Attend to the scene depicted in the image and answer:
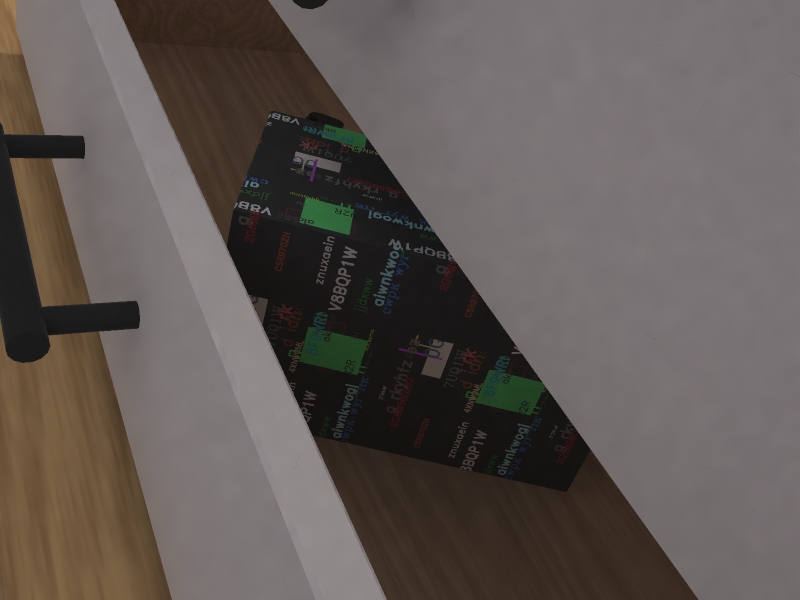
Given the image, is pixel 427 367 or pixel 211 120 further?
pixel 211 120

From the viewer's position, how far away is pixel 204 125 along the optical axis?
1.455ft

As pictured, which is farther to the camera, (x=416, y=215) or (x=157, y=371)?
(x=416, y=215)

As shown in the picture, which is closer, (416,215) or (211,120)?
(416,215)

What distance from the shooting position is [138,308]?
0.846 ft

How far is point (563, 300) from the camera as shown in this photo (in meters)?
0.18

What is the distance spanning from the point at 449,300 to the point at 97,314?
0.323 feet

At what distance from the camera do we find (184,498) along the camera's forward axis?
226mm

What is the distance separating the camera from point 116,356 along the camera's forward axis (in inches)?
11.46

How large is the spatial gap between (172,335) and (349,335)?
6.4 centimetres

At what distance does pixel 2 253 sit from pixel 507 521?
0.17 metres

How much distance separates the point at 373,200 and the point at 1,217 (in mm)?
110

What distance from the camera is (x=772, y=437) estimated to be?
0.458 feet

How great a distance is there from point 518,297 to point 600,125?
4.3 cm

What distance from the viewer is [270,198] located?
26.0 centimetres

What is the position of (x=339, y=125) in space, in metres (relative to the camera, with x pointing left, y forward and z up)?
(0.031, 0.472, 0.090)

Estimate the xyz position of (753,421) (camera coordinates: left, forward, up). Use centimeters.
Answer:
(-5.5, 14.3, -1.9)

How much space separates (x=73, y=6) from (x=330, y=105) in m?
0.19

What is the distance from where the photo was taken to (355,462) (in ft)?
0.98

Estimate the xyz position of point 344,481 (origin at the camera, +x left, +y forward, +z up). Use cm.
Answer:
(1.8, 29.1, -5.7)

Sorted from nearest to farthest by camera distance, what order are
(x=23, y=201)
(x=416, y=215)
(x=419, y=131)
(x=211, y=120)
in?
(x=419, y=131), (x=416, y=215), (x=23, y=201), (x=211, y=120)

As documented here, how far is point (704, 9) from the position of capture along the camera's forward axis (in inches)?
5.75

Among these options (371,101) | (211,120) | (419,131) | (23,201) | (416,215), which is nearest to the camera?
(419,131)
